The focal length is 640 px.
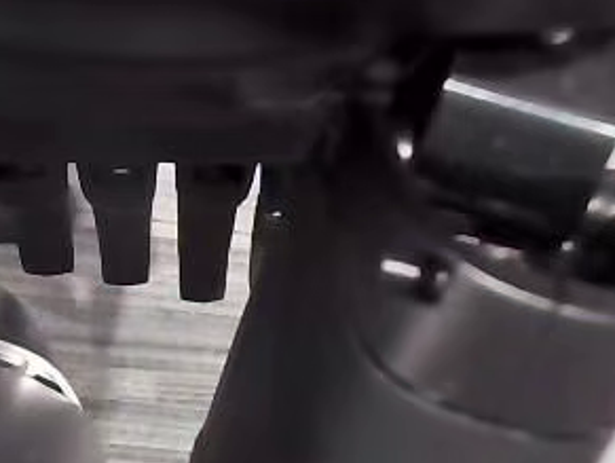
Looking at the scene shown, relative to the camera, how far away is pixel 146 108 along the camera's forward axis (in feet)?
0.207

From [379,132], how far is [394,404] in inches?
0.91

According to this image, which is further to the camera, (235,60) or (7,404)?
(7,404)

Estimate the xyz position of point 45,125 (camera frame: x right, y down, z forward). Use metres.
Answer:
(-0.029, -0.012, 0.067)

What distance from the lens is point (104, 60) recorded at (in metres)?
0.053

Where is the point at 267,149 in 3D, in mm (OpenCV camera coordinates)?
(-5, -9, 72)

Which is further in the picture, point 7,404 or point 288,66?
point 7,404

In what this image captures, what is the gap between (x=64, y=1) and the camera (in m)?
0.048

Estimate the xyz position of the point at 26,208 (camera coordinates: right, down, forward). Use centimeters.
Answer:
(-6.4, -0.6, 13.8)

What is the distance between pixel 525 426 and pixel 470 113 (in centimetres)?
2.4

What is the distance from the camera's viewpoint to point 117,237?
0.154m

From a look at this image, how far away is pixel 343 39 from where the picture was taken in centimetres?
5.4

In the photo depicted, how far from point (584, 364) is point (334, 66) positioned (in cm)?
3.1

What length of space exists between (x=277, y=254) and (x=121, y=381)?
1.956 feet

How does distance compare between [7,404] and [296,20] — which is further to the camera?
[7,404]

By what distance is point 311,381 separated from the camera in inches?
2.20

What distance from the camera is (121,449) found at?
2.022 feet

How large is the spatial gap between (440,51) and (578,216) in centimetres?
1.7

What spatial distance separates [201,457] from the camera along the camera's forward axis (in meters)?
0.073

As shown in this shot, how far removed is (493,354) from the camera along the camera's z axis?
49 millimetres
